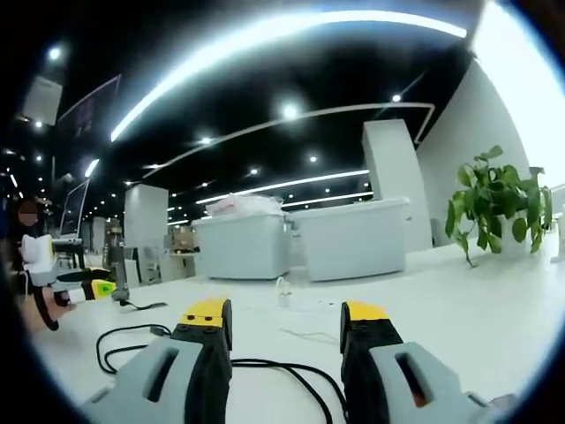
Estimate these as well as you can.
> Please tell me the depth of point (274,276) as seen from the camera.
approximately 69.9 centimeters
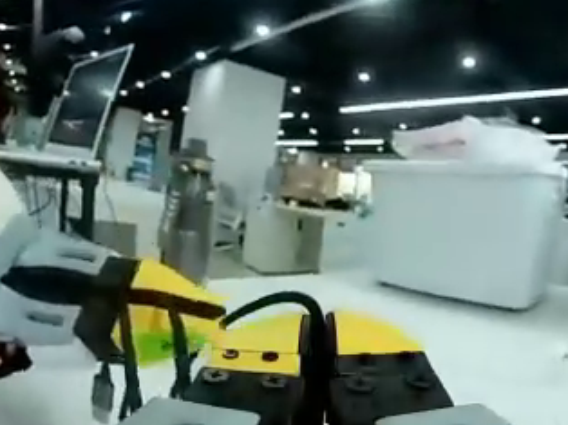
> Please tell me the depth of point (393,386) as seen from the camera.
approximately 7.2 centimeters
